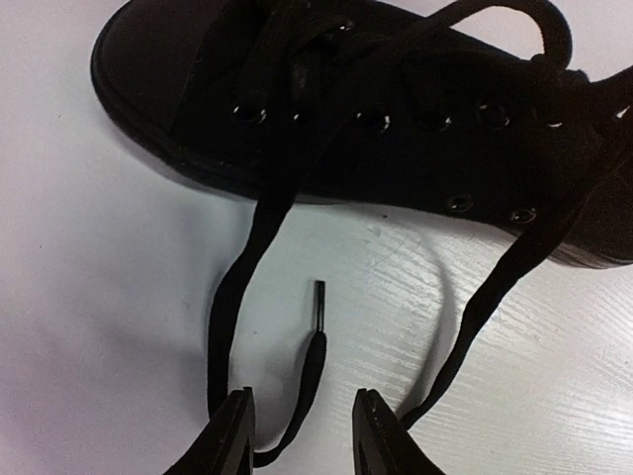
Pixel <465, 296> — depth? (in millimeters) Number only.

124

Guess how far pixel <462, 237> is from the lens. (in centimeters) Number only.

12.7

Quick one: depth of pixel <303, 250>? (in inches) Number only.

5.0

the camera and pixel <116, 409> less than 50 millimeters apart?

No.

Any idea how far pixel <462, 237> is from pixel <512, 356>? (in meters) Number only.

0.059

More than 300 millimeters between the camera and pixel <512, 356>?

No.

